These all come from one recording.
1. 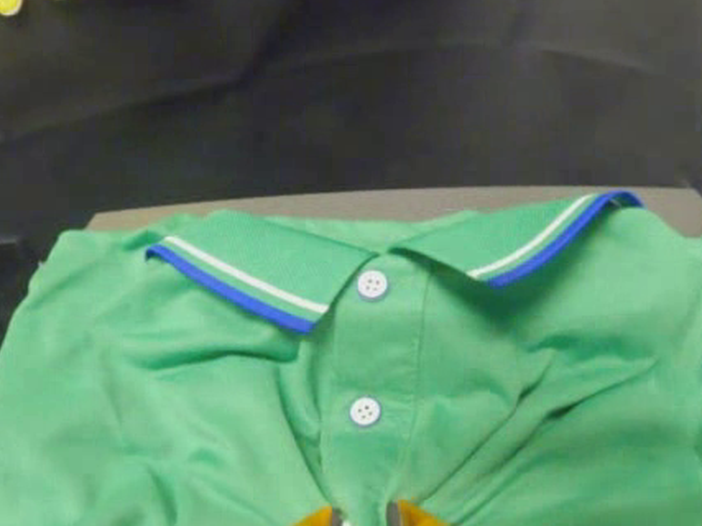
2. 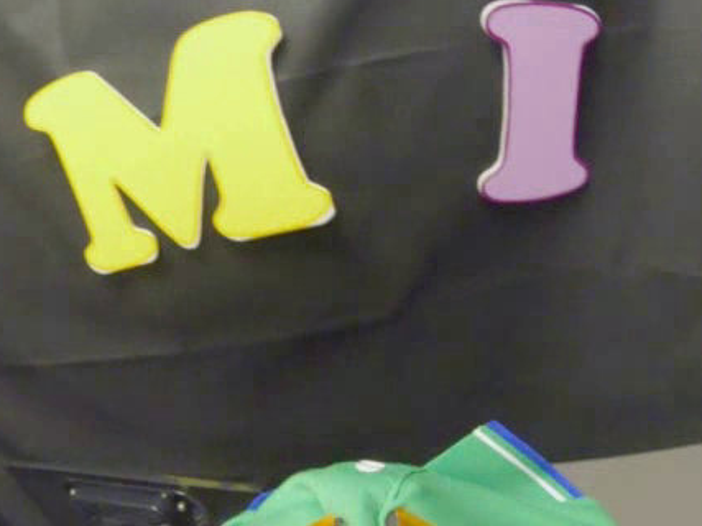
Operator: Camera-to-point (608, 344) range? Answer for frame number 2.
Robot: Approx. 69.3 cm.
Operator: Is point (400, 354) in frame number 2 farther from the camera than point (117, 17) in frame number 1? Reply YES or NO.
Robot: YES.
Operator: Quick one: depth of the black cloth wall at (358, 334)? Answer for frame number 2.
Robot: Approx. 73.6 cm.
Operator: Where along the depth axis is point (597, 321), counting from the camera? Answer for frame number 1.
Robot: Approx. 15.8 cm.
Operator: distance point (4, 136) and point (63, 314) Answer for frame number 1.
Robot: Approx. 53.8 cm.
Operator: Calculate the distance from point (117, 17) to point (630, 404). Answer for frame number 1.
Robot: Approx. 62.7 cm.
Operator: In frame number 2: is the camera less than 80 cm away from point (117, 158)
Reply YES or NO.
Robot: YES.
